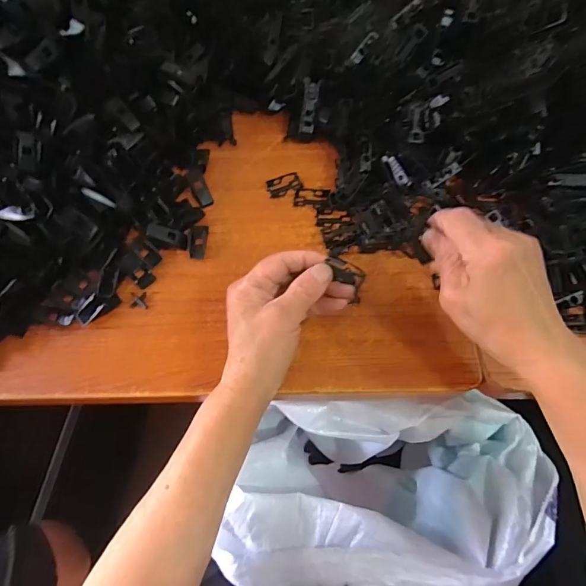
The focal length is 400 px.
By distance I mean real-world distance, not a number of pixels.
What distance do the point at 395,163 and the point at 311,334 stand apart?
20.6 centimetres

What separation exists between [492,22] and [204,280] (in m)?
0.39

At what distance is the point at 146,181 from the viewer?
1.449 ft

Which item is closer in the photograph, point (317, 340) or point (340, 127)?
point (317, 340)

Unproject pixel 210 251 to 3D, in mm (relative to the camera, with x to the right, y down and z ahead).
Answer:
(-85, -43, 421)

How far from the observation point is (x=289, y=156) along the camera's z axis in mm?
479

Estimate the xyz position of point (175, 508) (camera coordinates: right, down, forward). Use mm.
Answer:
(-85, 156, 293)

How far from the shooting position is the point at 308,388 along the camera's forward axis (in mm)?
355

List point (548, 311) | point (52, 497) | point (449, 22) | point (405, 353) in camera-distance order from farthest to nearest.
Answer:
1. point (52, 497)
2. point (449, 22)
3. point (405, 353)
4. point (548, 311)

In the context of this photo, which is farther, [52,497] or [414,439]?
[52,497]

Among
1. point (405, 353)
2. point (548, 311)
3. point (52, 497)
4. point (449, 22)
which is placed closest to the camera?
point (548, 311)

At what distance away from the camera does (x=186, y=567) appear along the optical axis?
0.29m

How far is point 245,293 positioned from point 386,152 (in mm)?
232

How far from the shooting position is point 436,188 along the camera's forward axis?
42.3cm

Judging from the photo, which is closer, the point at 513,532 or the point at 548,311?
the point at 548,311

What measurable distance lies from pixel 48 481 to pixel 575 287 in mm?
712

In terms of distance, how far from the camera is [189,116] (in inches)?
17.54

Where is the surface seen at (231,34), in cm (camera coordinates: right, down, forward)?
(-7.7, -32.5, 50.7)

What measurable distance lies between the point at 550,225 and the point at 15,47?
0.54 m

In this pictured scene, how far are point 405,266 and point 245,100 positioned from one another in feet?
0.94

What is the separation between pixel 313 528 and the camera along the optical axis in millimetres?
406

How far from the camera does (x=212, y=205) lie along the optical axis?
0.45 meters

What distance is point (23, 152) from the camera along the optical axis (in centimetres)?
39.7
